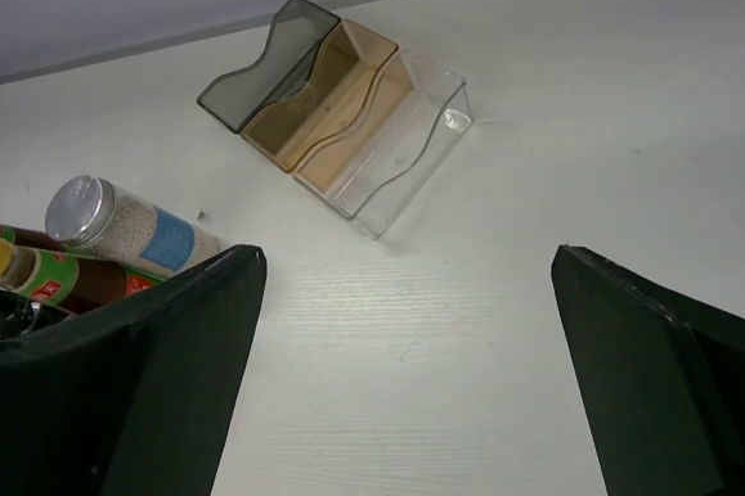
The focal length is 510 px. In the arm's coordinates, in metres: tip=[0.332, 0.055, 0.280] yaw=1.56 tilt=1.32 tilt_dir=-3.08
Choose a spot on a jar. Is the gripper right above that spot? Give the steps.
Jar: at (94, 216)
Spot straight below the gripper: (515, 364)
Error right in the image: about -0.292 m
Error up in the image: about 0.101 m
Image right, in the arm's axes = (cos(yaw), sin(yaw)) = (cos(1.56), sin(1.56)) = (0.011, 1.000)
Image up, in the arm's axes = (-sin(yaw), cos(yaw)) = (-1.000, 0.011)
Move = error right * image right + error up * image up = -0.292 * (0.011, 1.000) + 0.101 * (-1.000, 0.011) = (-0.104, -0.291) m
Target = tip + move = (0.332, 0.055) + (-0.104, -0.291) = (0.228, -0.236) m
Length of the move = sqrt((-0.104)^2 + (-0.291)^2) = 0.309 m
Lined up (within 0.02 m)? 0.309 >= 0.02, so no
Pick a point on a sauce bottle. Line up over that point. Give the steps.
Sauce bottle: at (80, 284)
Spot straight below the gripper: (515, 364)
Error right in the image: about -0.321 m
Error up in the image: about 0.057 m
Image right, in the arm's axes = (cos(yaw), sin(yaw)) = (cos(1.56), sin(1.56)) = (0.011, 1.000)
Image up, in the arm's axes = (-sin(yaw), cos(yaw)) = (-1.000, 0.011)
Move = error right * image right + error up * image up = -0.321 * (0.011, 1.000) + 0.057 * (-1.000, 0.011) = (-0.061, -0.320) m
Target = tip + move = (0.332, 0.055) + (-0.061, -0.320) = (0.271, -0.265) m
Length of the move = sqrt((-0.061)^2 + (-0.320)^2) = 0.326 m
Lined up before the move (within 0.02 m)? 0.326 >= 0.02, so no
